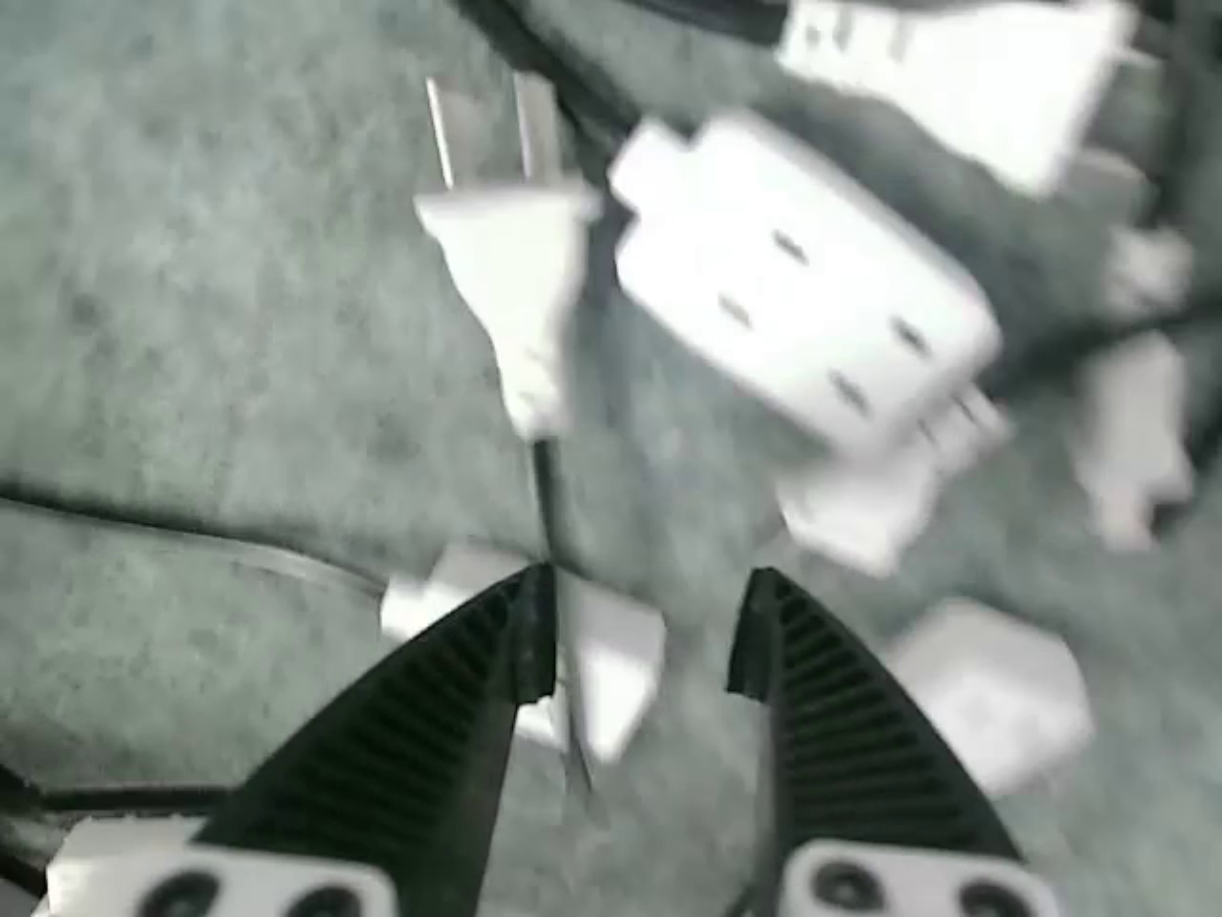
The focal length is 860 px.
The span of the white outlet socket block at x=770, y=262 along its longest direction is 6 centimetres.
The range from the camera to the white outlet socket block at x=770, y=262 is 13 centimetres.
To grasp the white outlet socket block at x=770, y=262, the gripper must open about 3 centimetres.
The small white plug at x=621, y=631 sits 19 centimetres from the camera.
